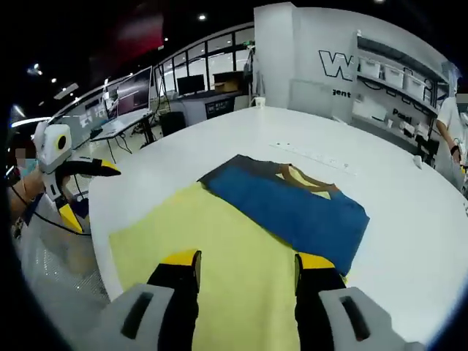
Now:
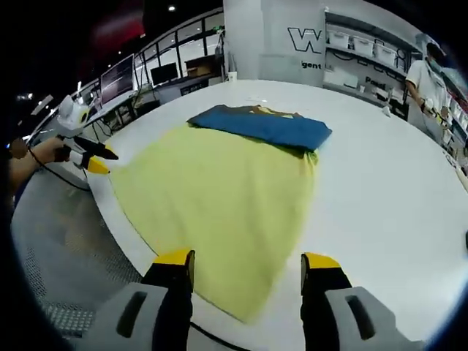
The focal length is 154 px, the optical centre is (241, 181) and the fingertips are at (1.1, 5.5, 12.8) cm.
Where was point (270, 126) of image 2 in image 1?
[300, 214]
